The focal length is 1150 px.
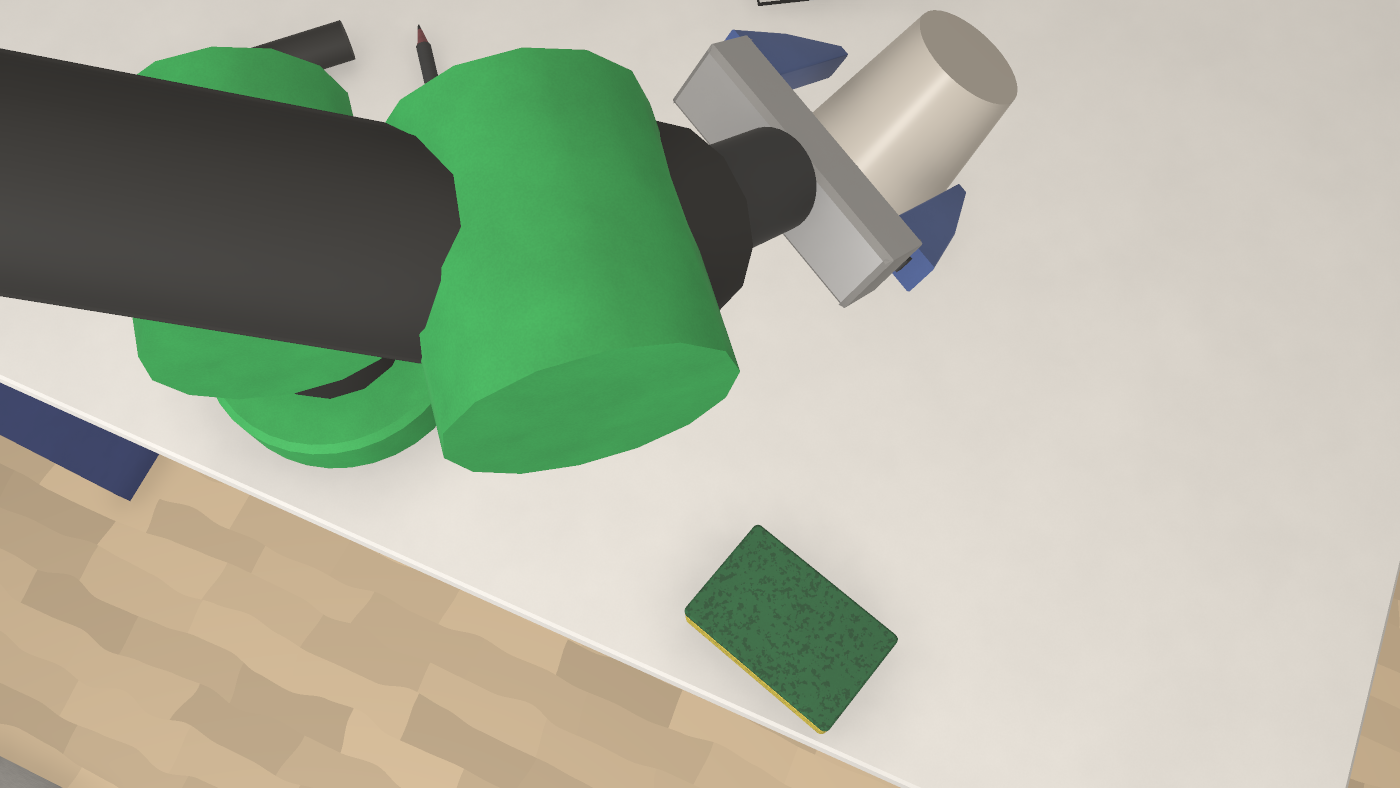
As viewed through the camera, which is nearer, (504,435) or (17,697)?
(504,435)

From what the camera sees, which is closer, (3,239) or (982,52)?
(3,239)

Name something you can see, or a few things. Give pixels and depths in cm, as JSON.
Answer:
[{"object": "cup", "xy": [921, 108], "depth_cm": 57.6}]

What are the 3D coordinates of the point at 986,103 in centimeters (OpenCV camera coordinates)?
(14.2, -14.4, 57.1)

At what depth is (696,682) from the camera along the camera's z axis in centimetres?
59.5

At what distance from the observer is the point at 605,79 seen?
41.1 cm

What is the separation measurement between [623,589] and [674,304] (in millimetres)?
270

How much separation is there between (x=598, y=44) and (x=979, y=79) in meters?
0.26

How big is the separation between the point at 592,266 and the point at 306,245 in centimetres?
9.4

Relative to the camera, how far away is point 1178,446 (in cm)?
63.4

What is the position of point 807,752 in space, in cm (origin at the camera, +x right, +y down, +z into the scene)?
(13.4, 44.5, 143.1)

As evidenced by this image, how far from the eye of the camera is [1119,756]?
580 mm

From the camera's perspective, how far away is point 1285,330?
65.6 cm

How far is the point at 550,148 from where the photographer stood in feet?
1.26

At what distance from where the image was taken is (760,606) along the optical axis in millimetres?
580

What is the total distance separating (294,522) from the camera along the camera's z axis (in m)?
1.54

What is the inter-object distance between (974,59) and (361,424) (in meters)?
0.37

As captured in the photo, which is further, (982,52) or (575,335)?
(982,52)
